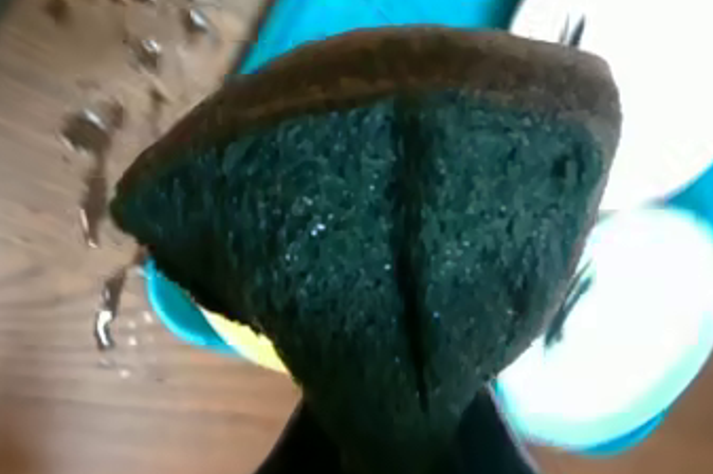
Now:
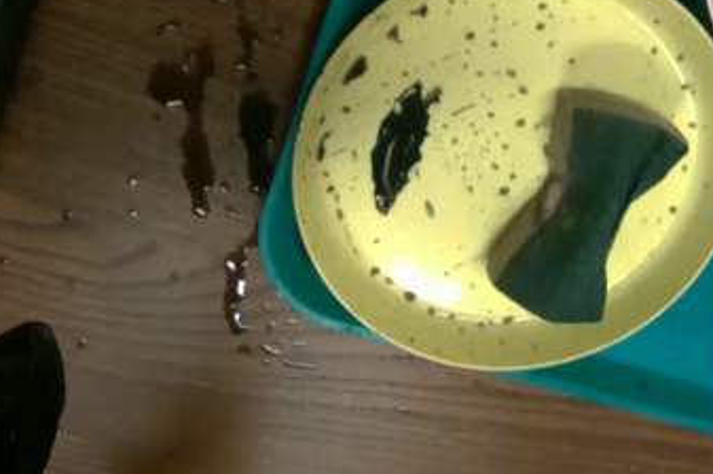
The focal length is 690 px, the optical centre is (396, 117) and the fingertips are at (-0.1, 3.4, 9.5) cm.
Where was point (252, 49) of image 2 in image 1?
[159, 109]
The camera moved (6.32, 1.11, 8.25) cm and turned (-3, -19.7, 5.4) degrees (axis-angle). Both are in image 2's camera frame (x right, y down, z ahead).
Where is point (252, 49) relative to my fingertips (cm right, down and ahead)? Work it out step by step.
In image 1: (159, 109)
Lens distortion: small
Without the rotation = (159, 109) rotated by (3, 19.7, -5.4) degrees = (403, 84)
Shift in x = 403 - 252 = 151 px
Pixels from centre = 403 - 396 = 7 px
Depth = (focal length * move right - pixels from centre * move ahead) / shift = (690 * 6.32 - 7 * 8.25) / 151 = (4360.8 - 57.75) / 151 = 4303.05 / 151 = 28.5 cm
Right of the camera = (x - centre x) * depth / focal length = (252 - 396) * 28.5 / 690 = -5.9 cm
Down from the camera = (y - centre y) * depth / focal length = (49 - 117) * 28.5 / 690 = -2.8 cm
From the fingertips = (right, down, depth) - fingertips = (-5.9, -2.8, 28.5) - (-0.1, 3.4, 9.5) = (-5.8, -6.2, 19.0) cm
Would the fingertips close on that exact spot? no
